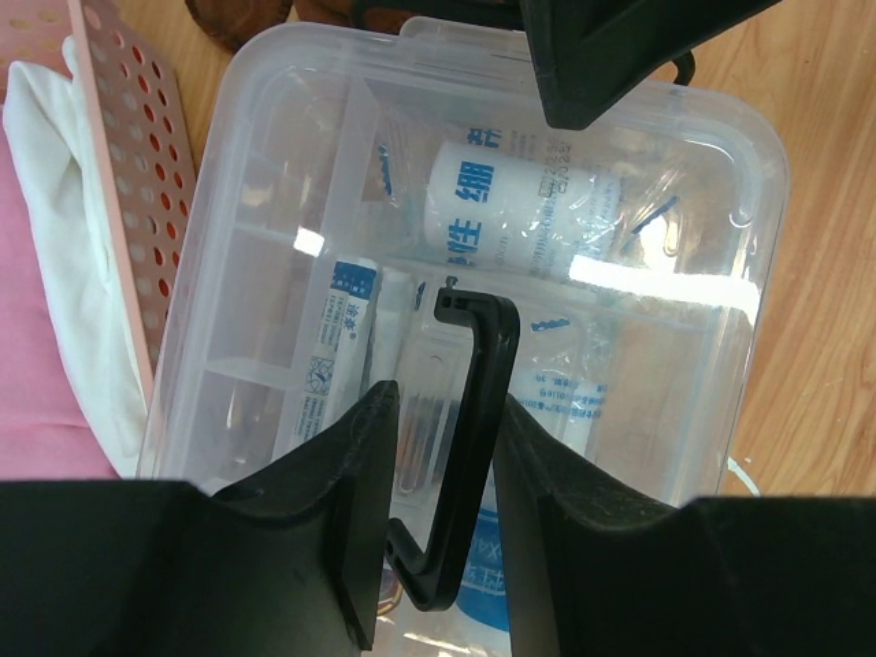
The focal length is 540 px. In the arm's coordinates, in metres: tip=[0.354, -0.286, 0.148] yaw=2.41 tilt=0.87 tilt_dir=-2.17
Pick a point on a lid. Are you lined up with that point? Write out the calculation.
Lid: at (381, 170)
Going straight down, the gripper lands at: (445, 398)
Gap right in the image ≈ -0.021 m
Gap up in the image ≈ 0.067 m
Image right, in the arm's axes = (cos(yaw), sin(yaw)) = (cos(2.41), sin(2.41)) = (-0.744, 0.668)
Image up, in the arm's axes = (-sin(yaw), cos(yaw)) = (-0.668, -0.744)
Move = gap right · image right + gap up · image up = -0.021 · (-0.744, 0.668) + 0.067 · (-0.668, -0.744) = (-0.029, -0.064) m
Goal = tip + move = (0.354, -0.286) + (-0.029, -0.064) = (0.325, -0.350) m
Length of the move = √((-0.029)² + (-0.064)²) = 0.070 m
Lined up (within 0.02 m)? 0.070 ≥ 0.02, so no
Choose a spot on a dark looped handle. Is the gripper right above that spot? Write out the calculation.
Dark looped handle: at (430, 575)
Going straight down, the gripper lands at: (445, 398)
Gap right in the image ≈ 0.004 m
Gap up in the image ≈ -0.036 m
Image right, in the arm's axes = (cos(yaw), sin(yaw)) = (cos(2.41), sin(2.41)) = (-0.744, 0.668)
Image up, in the arm's axes = (-sin(yaw), cos(yaw)) = (-0.668, -0.744)
Move = gap right · image right + gap up · image up = 0.004 · (-0.744, 0.668) + (-0.036) · (-0.668, -0.744) = (0.021, 0.029) m
Goal = tip + move = (0.354, -0.286) + (0.021, 0.029) = (0.375, -0.257) m
Length of the move = √(0.021² + 0.029²) = 0.036 m
Lined up (within 0.02 m)? 0.036 ≥ 0.02, so no
